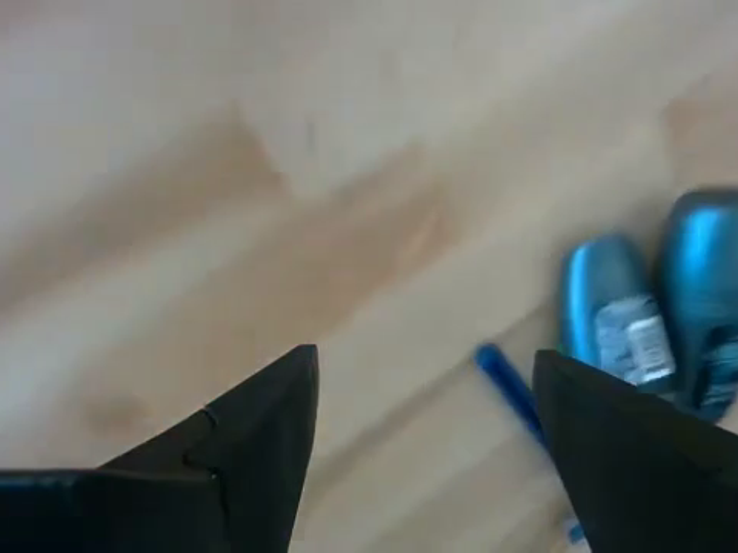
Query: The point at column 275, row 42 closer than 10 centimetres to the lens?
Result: No
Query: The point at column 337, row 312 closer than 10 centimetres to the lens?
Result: No
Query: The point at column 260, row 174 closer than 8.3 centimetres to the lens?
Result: No
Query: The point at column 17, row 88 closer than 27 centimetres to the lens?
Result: Yes
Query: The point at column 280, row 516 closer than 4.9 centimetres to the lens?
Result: No
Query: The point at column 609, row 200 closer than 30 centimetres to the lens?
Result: Yes
